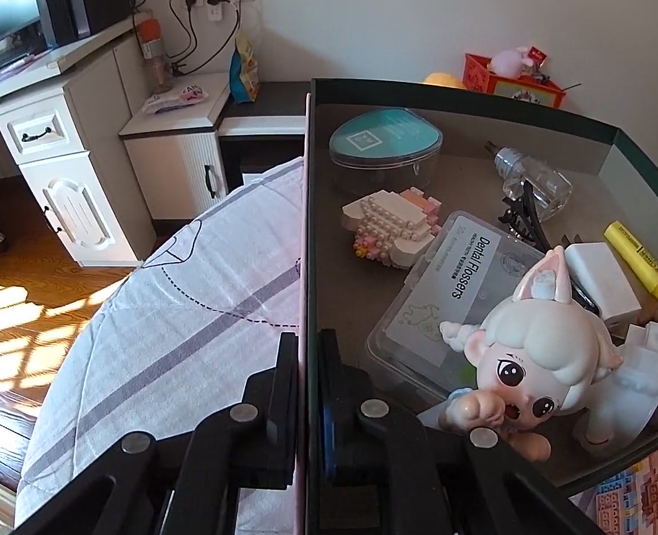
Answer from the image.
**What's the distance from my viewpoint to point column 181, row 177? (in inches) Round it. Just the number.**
38

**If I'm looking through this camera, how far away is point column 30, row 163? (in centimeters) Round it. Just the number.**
68

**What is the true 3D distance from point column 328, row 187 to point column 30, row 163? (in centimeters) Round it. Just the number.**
99

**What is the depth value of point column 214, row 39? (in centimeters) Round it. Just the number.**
95

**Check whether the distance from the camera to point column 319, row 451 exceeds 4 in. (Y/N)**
N

